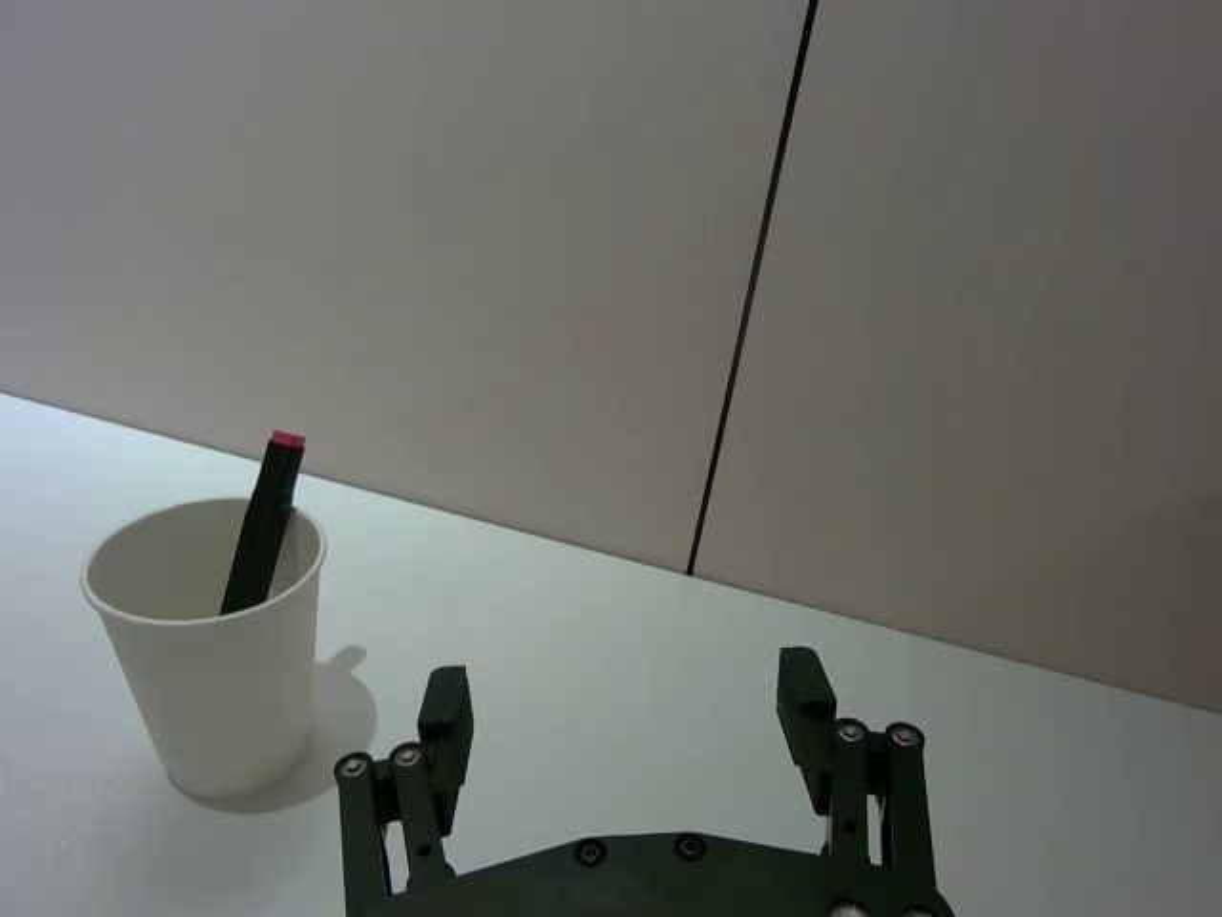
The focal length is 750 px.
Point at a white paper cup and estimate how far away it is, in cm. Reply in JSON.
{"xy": [222, 692], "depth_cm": 29.6}
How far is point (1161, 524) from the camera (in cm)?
41.9
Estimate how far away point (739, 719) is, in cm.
42.2
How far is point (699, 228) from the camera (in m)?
0.421
